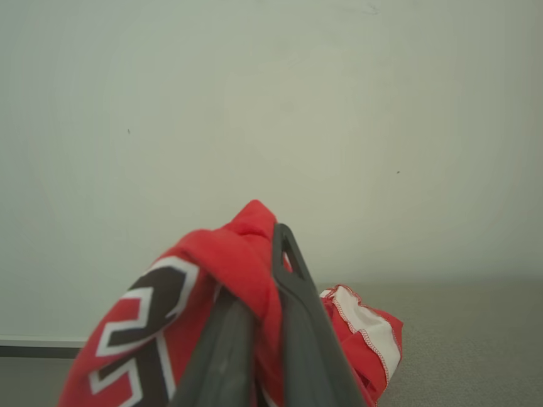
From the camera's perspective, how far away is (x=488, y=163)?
0.615 metres

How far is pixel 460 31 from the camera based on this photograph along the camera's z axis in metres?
0.524

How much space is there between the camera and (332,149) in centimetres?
61.2

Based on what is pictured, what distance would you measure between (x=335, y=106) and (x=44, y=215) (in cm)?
65.2

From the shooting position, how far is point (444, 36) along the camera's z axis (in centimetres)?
52.8

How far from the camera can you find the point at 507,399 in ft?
1.101

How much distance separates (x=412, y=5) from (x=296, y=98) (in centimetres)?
24.1

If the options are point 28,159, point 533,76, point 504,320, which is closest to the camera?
point 504,320

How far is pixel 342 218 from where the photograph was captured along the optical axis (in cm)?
66.4

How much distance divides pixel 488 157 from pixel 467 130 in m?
0.082

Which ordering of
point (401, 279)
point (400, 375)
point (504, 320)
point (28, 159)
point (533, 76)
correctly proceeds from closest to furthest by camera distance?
point (400, 375) < point (504, 320) < point (533, 76) < point (28, 159) < point (401, 279)

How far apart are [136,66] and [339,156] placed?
0.408m

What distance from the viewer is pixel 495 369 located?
14.85 inches

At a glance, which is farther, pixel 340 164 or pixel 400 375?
pixel 340 164

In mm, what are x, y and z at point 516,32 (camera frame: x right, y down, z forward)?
(429, -301, 519)

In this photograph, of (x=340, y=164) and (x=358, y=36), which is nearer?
(x=358, y=36)

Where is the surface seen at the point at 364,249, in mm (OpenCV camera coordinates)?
(216, 106, 692)

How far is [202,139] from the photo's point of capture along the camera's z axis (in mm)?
605

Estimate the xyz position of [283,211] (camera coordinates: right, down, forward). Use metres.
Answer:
(0.027, 0.019, 0.656)

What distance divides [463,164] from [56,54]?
804 mm

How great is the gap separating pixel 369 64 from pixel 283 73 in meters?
0.154

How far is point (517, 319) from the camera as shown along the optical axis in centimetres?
48.4
